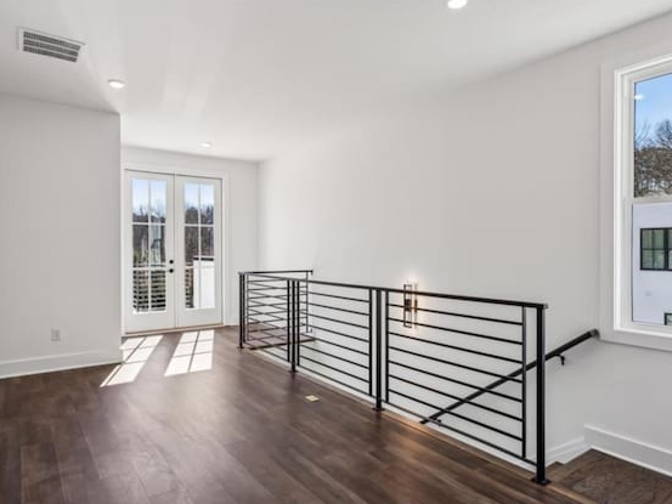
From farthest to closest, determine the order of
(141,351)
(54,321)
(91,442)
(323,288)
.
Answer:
(323,288)
(141,351)
(54,321)
(91,442)

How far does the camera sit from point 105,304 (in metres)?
4.43

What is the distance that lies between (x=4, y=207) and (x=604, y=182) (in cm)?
506

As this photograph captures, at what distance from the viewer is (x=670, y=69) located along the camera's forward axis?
281 centimetres

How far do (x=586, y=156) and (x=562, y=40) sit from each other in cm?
82

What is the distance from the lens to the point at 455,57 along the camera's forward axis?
129 inches

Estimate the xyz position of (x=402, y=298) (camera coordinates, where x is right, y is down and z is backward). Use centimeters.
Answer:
(71, 49, -461)

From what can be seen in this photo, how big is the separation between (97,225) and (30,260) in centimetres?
68

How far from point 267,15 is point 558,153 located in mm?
2294

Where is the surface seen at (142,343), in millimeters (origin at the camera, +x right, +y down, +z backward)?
(-2512, 1183, -5469)

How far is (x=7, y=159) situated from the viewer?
156 inches

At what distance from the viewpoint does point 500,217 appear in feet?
12.0

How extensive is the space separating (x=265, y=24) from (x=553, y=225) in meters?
2.51

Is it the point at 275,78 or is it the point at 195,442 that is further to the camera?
the point at 275,78

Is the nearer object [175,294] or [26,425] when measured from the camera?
[26,425]

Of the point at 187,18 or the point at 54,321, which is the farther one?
the point at 54,321

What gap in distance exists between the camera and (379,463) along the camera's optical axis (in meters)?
2.43

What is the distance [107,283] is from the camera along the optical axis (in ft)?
14.6

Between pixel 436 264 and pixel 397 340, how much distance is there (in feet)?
3.42

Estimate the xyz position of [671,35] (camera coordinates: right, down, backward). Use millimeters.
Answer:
(2057, -1329, -2703)

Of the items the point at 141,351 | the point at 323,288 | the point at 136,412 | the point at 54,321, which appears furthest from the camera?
the point at 323,288

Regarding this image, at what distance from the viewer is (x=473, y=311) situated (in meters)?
3.81

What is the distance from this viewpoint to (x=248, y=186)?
7077 mm
